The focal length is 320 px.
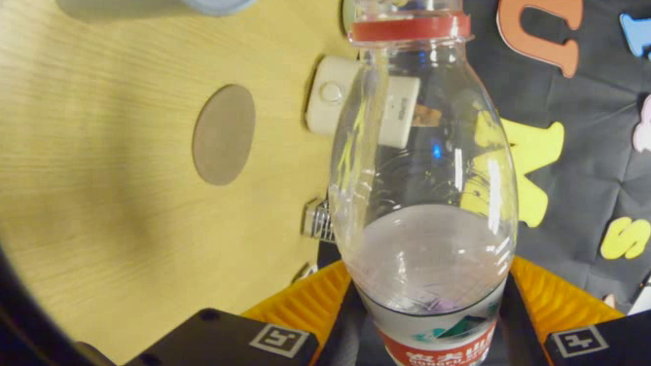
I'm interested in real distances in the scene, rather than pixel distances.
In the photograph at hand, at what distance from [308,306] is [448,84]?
3.87 inches

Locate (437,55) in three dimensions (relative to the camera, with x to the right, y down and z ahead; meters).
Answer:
(0.028, -0.038, 0.073)

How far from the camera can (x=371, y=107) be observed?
0.082m

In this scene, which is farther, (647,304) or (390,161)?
(647,304)

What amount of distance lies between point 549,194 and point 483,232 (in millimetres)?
927

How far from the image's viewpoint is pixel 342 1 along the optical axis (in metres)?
0.437

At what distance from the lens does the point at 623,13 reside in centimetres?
57.2

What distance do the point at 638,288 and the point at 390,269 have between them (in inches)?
62.80

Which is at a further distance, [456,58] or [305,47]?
[305,47]

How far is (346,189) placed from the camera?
9.5 cm

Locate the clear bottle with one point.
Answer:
[424, 158]

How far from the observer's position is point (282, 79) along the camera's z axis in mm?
381

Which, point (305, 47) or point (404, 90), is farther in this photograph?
point (305, 47)

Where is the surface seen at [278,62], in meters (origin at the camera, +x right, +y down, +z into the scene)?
(-0.064, -0.159, 0.358)

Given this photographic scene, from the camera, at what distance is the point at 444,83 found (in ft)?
0.244

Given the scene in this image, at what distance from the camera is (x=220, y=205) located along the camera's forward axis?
1.119ft

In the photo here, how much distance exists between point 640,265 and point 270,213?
142.8 cm

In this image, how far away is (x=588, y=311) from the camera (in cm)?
7.2
